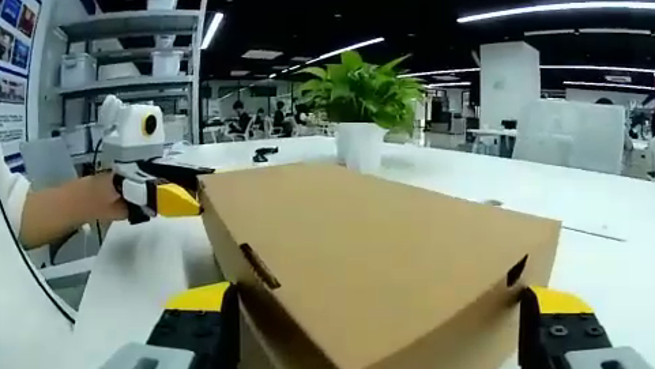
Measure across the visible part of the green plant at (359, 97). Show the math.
Actual span: about 17.5 cm
Endpoints: (356, 122), (364, 61)
Span in the image = sqrt((364 - 356)^2 + (122 - 61)^2) = 62 px
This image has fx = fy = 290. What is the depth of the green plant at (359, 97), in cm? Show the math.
Distance = focal length * actual span / span in the image = 290 * 17.5 / 62 = 81.9 cm
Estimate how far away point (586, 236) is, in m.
0.310
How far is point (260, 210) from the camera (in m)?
0.167
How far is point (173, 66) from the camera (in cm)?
191.5
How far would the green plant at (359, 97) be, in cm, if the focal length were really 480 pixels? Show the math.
Distance = focal length * actual span / span in the image = 480 * 17.5 / 62 = 135.5 cm
